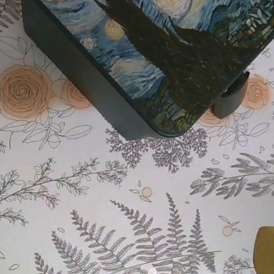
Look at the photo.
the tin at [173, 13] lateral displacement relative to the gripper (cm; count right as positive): 3
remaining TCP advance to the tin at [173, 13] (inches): 5
